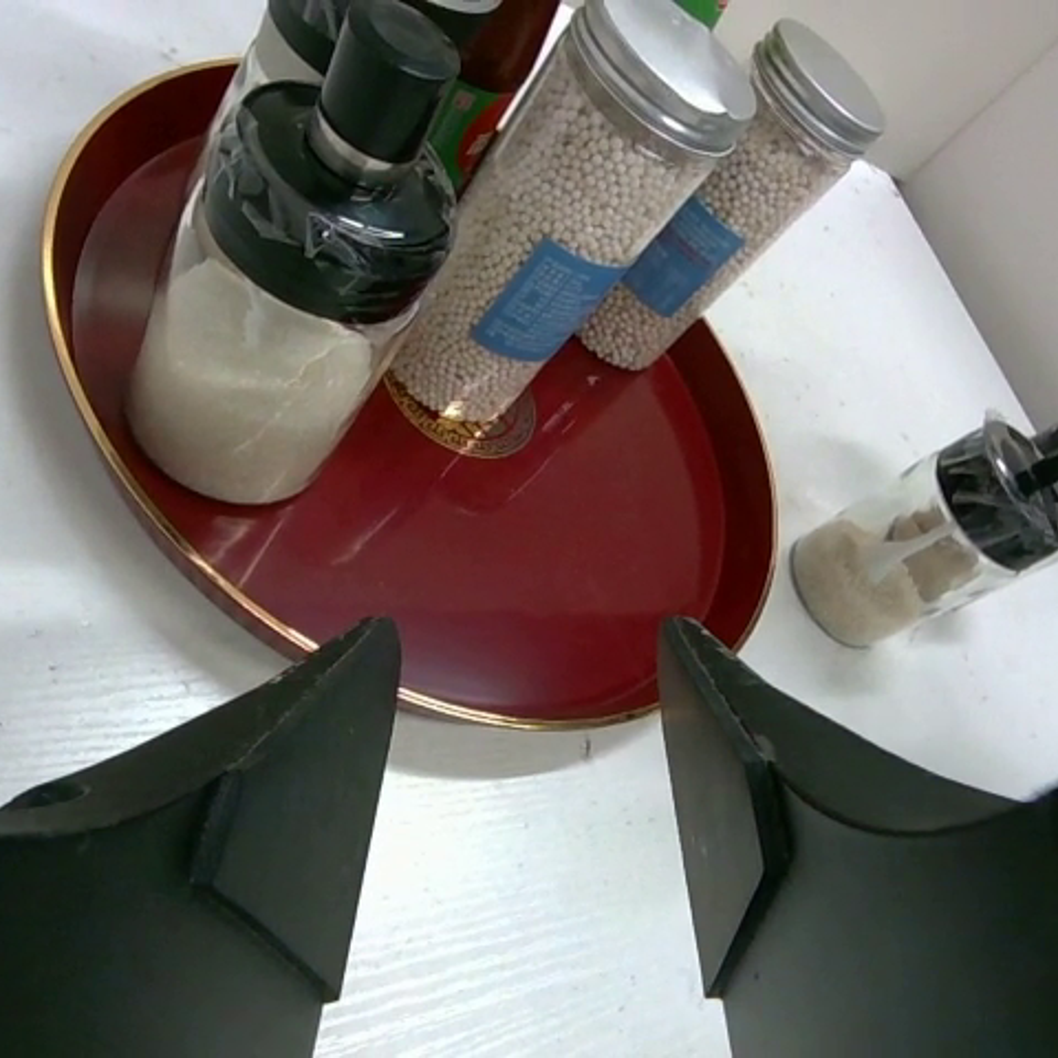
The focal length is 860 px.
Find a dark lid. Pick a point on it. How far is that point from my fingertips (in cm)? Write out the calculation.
Where the fingertips would meet: at (524, 637), depth: about 14.9 cm
Dark lid: at (395, 65), depth: about 17.2 cm
Forward = object depth - fingertip depth = 17.2 - 14.9 = 2.3 cm
Right of the fingertips: about -2.7 cm
Down from the fingertips: about -11.3 cm
Total distance = sqrt(forward^2 + right^2 + down^2) = sqrt(2.3^2 + (-2.7)^2 + (-11.3)^2) = 11.8 cm
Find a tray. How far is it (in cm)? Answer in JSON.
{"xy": [532, 541], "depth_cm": 32.8}
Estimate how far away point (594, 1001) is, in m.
0.256
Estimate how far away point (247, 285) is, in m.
0.198
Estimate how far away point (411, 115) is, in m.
0.182
